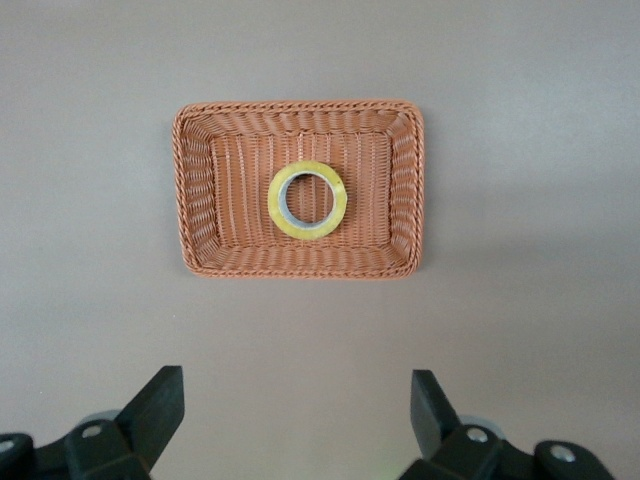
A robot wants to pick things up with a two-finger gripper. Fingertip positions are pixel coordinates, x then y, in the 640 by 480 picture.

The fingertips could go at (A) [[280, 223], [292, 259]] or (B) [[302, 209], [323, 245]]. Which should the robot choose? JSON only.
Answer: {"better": "B", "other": "finger_hits_object"}

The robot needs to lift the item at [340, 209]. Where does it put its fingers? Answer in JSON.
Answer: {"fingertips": [[283, 161], [299, 185]]}

